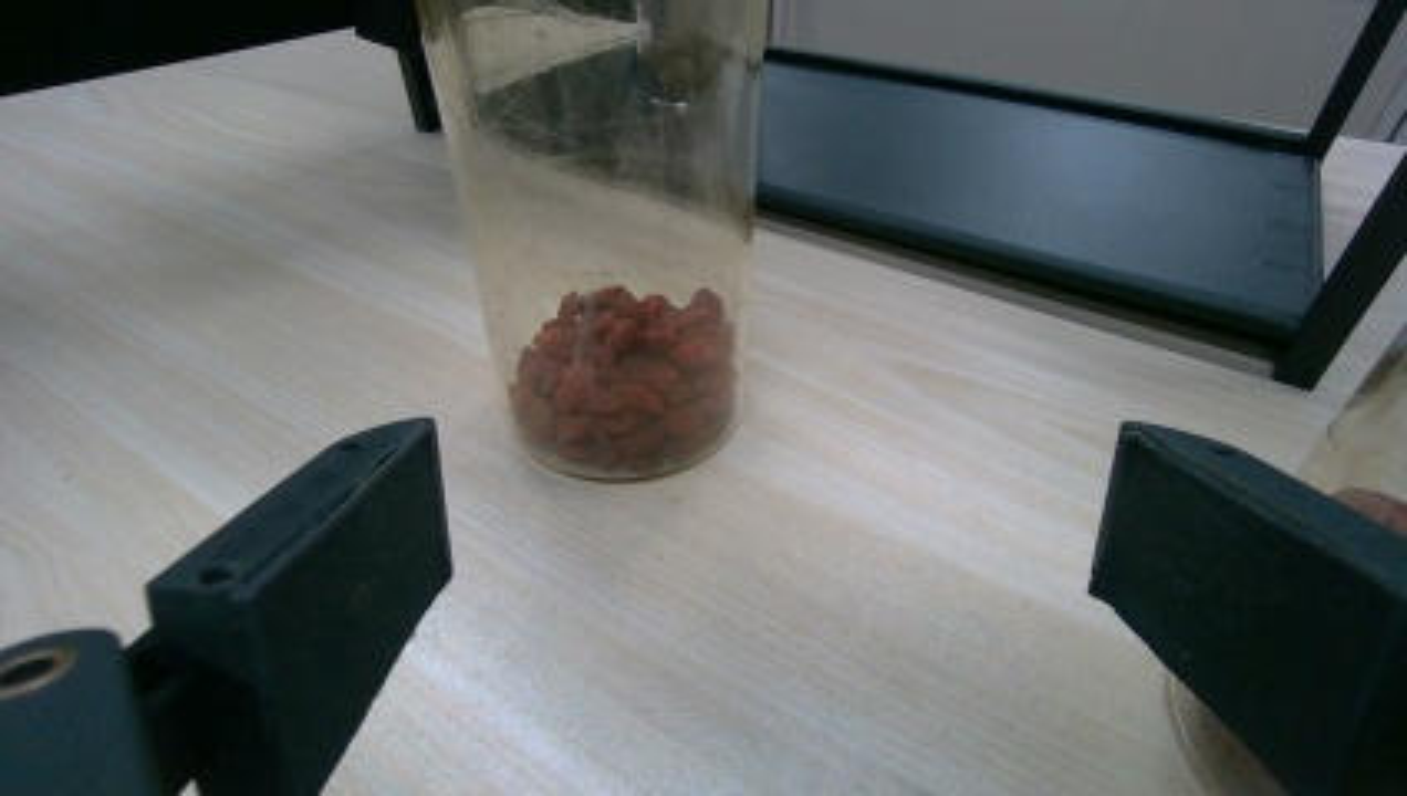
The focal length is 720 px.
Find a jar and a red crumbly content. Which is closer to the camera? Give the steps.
Jar: pixel (592, 91), depth ≈ 12.7 cm
Red crumbly content: pixel (622, 393), depth ≈ 16.3 cm
Comparison: 12.7 < 16.3
Closer: jar
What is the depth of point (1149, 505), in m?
0.085
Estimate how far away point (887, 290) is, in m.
0.252
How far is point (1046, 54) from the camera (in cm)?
145.6
